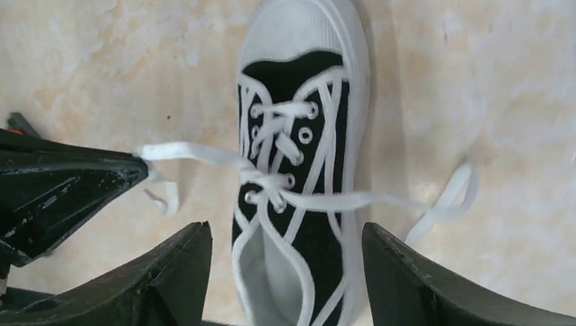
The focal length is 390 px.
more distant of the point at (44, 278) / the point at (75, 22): The point at (44, 278).
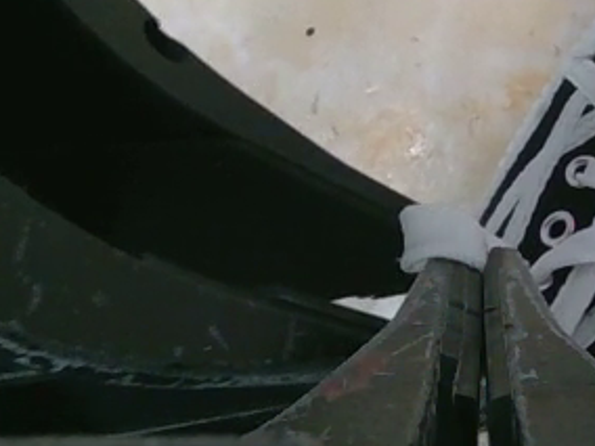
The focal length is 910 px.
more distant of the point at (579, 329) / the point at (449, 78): The point at (449, 78).
